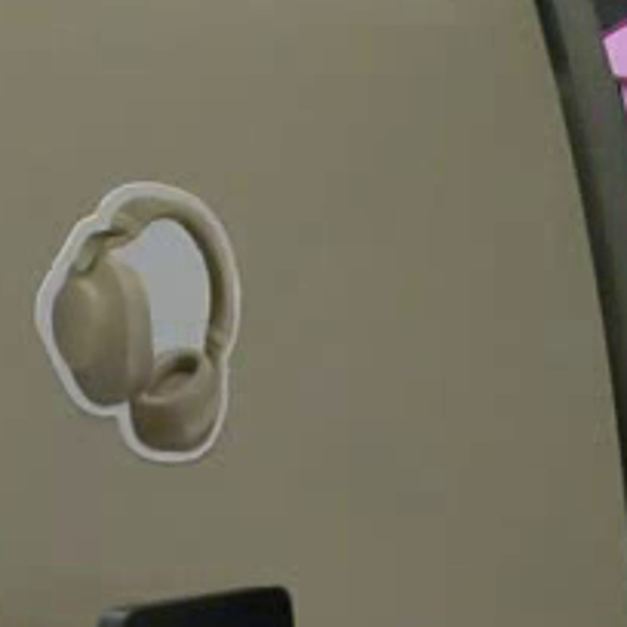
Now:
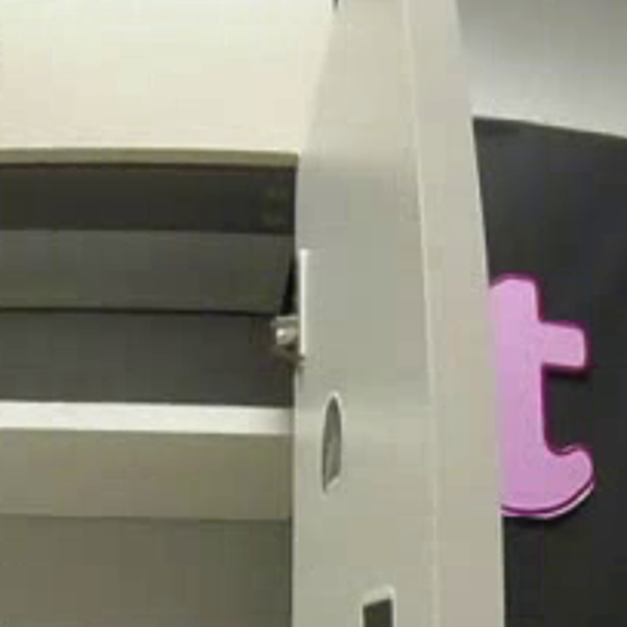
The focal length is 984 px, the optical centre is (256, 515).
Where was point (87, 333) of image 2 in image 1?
hidden
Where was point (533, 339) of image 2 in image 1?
out of view
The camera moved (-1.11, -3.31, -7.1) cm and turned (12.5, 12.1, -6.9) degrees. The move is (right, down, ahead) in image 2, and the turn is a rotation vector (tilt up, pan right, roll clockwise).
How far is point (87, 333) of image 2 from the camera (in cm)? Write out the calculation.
Match in image 1: hidden, so can't triangulate
Estimated depth ≈ 69.9 cm
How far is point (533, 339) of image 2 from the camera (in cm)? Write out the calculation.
Match in image 1: out of view, so can't triangulate
Estimated depth ≈ 105.1 cm
